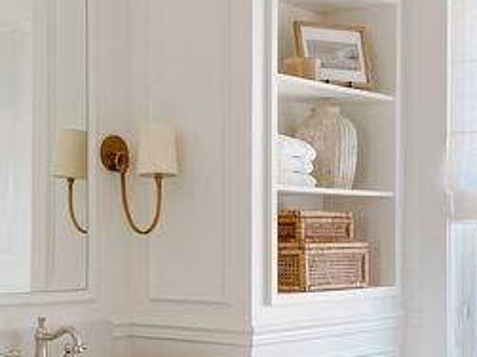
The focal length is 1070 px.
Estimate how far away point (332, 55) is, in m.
3.850
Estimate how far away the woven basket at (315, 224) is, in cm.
360.1
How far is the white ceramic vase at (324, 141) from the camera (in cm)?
386.9
